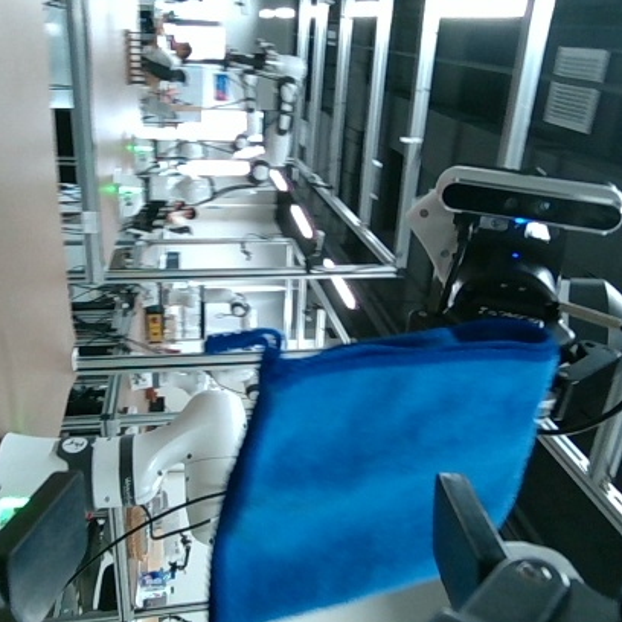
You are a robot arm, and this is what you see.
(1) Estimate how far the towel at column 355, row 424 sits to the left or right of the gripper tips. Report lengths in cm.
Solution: 3.4 centimeters right.
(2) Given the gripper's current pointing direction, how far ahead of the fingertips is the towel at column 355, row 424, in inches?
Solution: Approximately 3.1 inches.
